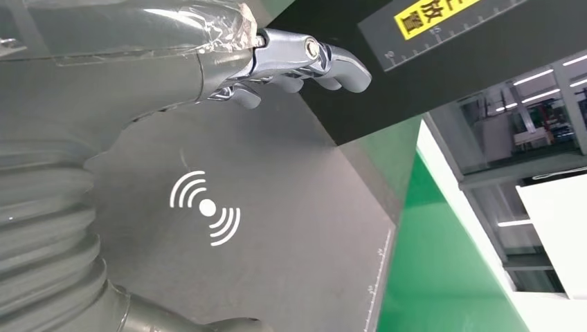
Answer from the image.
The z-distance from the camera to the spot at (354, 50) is 25.8 cm.
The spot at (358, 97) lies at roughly 28.5 cm from the camera.
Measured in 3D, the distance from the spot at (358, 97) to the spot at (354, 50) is 4.5 cm.
